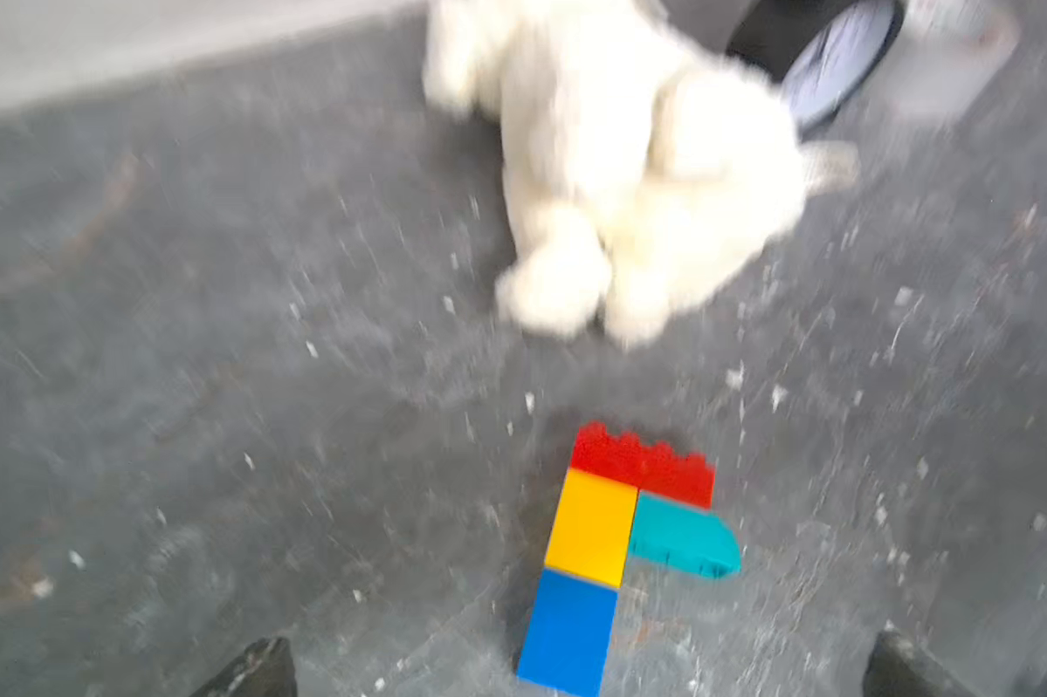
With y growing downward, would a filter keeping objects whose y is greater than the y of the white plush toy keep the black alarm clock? no
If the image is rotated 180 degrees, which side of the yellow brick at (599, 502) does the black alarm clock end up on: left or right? left
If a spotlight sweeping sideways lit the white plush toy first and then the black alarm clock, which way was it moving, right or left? right
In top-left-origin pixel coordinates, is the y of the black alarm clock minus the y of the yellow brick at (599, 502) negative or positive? negative
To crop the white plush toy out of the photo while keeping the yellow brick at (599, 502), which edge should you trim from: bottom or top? top
